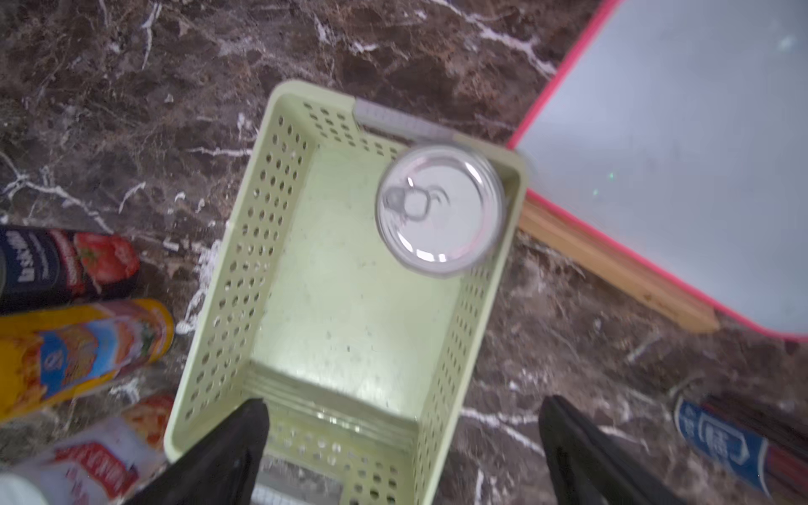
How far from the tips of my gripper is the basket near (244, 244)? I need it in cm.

21 cm

